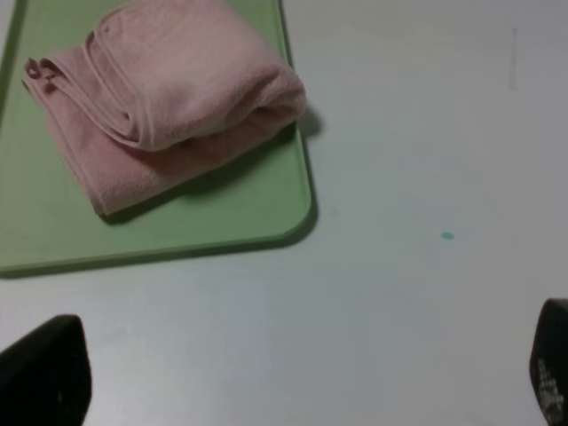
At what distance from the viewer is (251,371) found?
31.6 cm

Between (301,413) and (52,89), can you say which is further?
(52,89)

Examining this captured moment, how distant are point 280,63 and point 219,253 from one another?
13.9 cm

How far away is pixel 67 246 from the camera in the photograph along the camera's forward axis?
0.365 m

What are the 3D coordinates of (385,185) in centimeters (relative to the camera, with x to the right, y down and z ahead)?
(7.2, -1.8, 38.0)

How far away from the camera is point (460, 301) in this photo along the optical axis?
33.5cm

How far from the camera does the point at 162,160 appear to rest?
0.378m

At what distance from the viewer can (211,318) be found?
33.5cm

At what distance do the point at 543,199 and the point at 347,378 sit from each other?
0.604 ft

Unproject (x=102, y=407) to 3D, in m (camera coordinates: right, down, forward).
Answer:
(-0.103, 0.113, 0.311)

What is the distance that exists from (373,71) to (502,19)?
0.129m

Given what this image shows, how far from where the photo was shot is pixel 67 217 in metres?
0.377

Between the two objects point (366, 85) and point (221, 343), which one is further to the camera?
point (366, 85)

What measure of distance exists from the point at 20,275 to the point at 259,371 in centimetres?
17.3

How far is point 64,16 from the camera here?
0.492 metres

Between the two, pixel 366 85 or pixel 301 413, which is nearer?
pixel 301 413

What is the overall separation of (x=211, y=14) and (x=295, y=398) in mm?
277

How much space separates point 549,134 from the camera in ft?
1.309

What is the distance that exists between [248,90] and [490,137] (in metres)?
0.181

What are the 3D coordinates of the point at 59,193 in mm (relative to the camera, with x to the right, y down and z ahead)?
(-159, -11, 388)

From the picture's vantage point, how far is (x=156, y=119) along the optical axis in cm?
34.7
